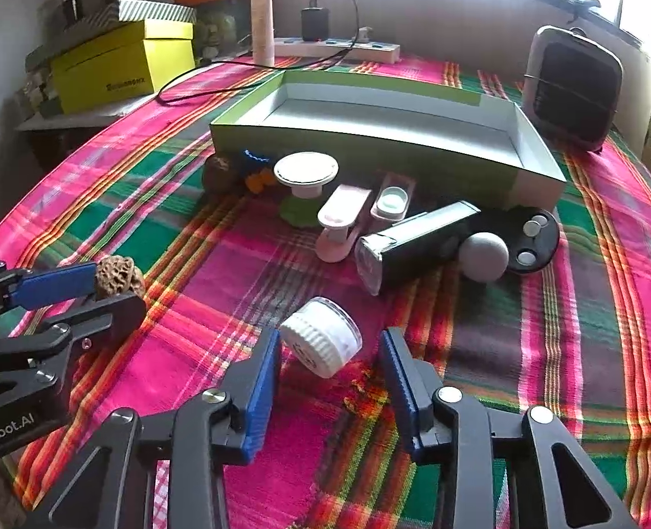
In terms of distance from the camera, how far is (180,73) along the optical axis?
44.3cm

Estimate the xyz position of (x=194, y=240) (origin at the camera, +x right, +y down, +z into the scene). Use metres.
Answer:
(-0.076, -0.014, 0.171)

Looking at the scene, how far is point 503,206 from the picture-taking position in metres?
0.177

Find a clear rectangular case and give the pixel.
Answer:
[411, 241]

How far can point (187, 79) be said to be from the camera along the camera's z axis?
1.344 ft

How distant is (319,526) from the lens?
0.081m

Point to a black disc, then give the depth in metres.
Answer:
[537, 235], 0.141 metres

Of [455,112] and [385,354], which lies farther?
[455,112]

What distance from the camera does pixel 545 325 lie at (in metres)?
0.129

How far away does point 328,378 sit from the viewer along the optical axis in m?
0.119

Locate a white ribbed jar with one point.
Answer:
[321, 343]

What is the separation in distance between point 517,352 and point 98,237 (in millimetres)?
258

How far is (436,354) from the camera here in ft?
0.407

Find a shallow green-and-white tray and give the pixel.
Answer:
[530,138]

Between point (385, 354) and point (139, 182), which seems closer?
point (385, 354)

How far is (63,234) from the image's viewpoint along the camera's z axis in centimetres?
18.2

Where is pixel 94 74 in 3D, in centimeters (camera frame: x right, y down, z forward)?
(-40.4, -32.6, 35.9)

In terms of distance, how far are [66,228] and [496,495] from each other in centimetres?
31.2

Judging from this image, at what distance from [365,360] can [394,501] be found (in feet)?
0.193

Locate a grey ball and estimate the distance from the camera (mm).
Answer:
(484, 256), 135 mm

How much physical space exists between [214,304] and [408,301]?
0.301ft

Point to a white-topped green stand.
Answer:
(305,184)

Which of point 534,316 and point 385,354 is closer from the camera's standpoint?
point 385,354
